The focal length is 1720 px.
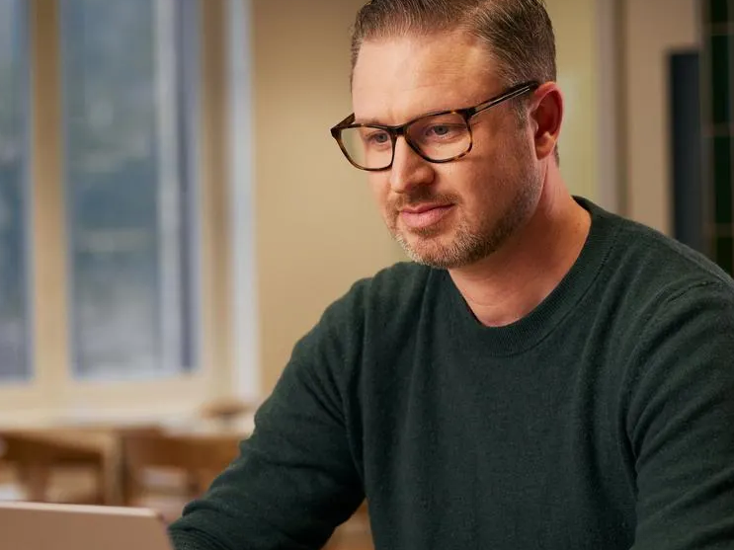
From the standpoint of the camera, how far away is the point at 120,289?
8.22m

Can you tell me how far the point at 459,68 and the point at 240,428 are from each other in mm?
5198

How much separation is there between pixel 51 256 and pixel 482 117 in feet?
20.8

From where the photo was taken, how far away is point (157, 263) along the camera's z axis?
27.4 ft

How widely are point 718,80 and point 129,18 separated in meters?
4.66

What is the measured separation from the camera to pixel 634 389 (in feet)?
5.59

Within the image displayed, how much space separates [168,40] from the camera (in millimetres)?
8365

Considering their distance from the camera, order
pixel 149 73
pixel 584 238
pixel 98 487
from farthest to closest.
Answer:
pixel 149 73
pixel 98 487
pixel 584 238

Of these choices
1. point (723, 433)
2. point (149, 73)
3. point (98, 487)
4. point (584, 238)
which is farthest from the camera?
point (149, 73)

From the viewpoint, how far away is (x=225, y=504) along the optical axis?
76.3 inches

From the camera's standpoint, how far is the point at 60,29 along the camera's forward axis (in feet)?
26.1

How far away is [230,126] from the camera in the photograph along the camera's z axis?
8319mm

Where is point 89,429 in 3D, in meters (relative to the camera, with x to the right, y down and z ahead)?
(-1.21, 0.67, 7.50)

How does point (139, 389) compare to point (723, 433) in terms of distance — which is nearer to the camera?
point (723, 433)

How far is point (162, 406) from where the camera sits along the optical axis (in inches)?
324

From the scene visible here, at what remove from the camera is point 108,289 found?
8.19m

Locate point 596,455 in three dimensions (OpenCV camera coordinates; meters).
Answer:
(0.24, 0.19, 1.78)

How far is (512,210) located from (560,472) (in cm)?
28

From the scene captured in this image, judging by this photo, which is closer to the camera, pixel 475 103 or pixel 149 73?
pixel 475 103

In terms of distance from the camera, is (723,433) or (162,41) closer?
(723,433)

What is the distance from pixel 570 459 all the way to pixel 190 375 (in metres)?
6.63

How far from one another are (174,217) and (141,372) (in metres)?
0.77

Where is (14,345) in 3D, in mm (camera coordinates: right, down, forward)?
(-1613, 321, 7873)
